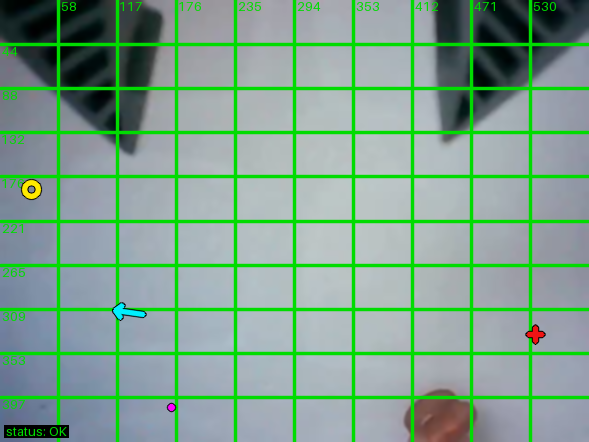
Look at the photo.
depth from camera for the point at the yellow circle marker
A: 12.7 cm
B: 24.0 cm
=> B
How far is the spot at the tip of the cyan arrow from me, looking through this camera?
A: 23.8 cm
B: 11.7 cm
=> A
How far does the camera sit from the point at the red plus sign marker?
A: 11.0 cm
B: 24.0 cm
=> B
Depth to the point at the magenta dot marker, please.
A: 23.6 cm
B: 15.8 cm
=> A
